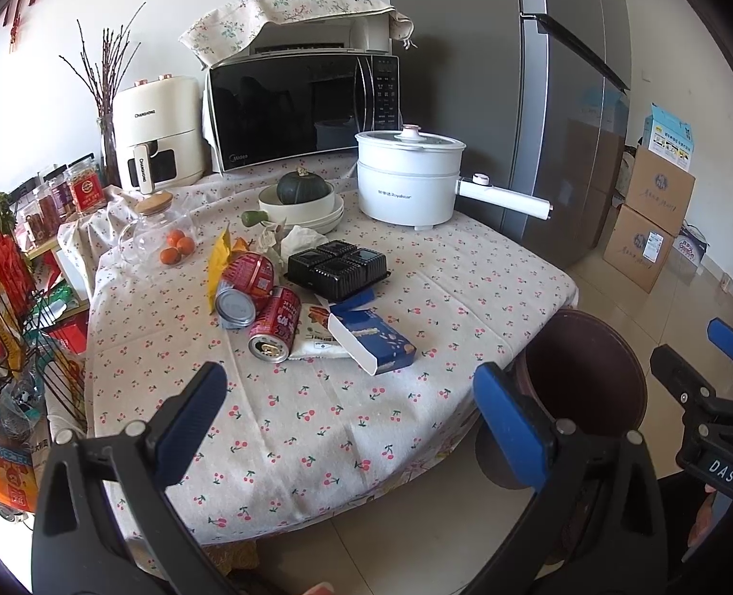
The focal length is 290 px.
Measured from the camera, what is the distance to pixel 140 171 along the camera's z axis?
44.9cm

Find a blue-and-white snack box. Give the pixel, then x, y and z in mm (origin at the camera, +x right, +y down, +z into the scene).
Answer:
[373,340], at (8, 45, 302)

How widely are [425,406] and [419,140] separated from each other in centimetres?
49.4

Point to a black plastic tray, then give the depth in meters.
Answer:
[338, 268], 0.367 meters

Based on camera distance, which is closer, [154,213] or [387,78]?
[154,213]

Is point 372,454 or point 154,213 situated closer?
point 372,454

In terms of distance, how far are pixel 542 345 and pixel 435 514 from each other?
0.368m

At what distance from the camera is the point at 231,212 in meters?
0.611

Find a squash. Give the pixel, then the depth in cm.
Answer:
(301,188), 50.6 cm

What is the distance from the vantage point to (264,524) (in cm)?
20.3

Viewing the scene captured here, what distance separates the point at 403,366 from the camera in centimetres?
30.5

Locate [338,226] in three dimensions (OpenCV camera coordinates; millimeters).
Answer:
(-57, -143, 581)

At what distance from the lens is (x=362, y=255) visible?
40.9 centimetres

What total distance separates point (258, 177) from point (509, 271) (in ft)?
1.871

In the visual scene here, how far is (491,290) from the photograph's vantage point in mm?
425

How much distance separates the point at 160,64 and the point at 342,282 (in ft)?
2.585

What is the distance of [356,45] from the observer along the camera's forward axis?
515 millimetres

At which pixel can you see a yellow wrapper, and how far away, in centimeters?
(219, 264), 33.4 centimeters

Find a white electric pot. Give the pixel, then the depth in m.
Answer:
(407,178), 0.508 m

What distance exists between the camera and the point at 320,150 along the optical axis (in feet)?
2.042

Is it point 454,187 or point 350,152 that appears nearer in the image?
point 454,187

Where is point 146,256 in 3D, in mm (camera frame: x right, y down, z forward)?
(-444, -78, 469)

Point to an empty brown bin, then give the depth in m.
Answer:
(586,369), 0.436 m
